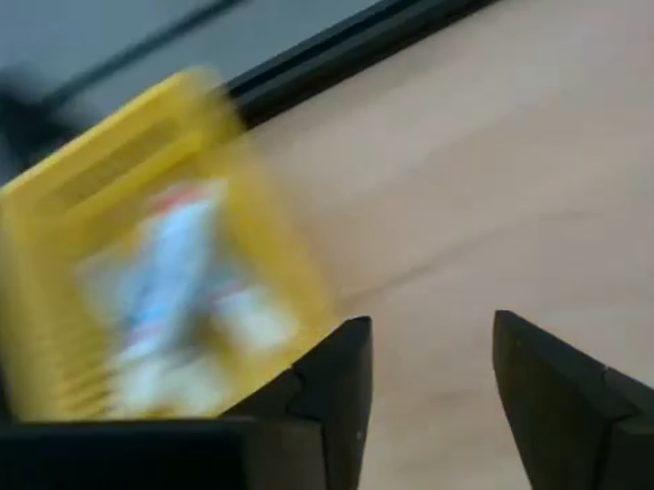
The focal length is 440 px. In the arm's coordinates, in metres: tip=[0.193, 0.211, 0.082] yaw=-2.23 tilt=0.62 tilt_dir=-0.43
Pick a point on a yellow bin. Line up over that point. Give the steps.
Yellow bin: pixel (66, 210)
Where the gripper would land: (446, 345)
Offset right in the picture: about -0.170 m
Offset up in the picture: about 0.061 m
Picture right, in the arm's axes = (cos(yaw), sin(yaw)) = (cos(-2.23), sin(-2.23)) = (-0.612, -0.790)
Picture up, in the arm's axes = (-sin(yaw), cos(yaw)) = (0.790, -0.612)
Move = offset right * picture right + offset up * picture up = -0.170 * (-0.612, -0.790) + 0.061 * (0.790, -0.612) = (0.152, 0.097) m
Goal = tip + move = (0.193, 0.211) + (0.152, 0.097) = (0.345, 0.308) m
Length of the move = sqrt(0.152^2 + 0.097^2) = 0.180 m
Lined up already (within 0.02 m)? 0.180 >= 0.02, so no
